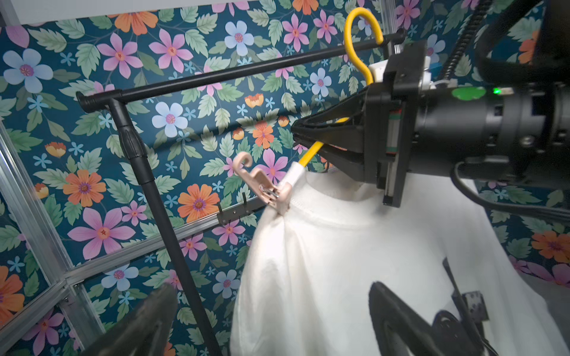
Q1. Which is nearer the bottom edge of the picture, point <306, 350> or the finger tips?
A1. Point <306, 350>

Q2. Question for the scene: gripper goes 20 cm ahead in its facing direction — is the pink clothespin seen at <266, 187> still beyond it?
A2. No

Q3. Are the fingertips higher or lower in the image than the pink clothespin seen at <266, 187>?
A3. Lower

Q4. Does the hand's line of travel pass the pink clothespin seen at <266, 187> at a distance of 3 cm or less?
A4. Yes

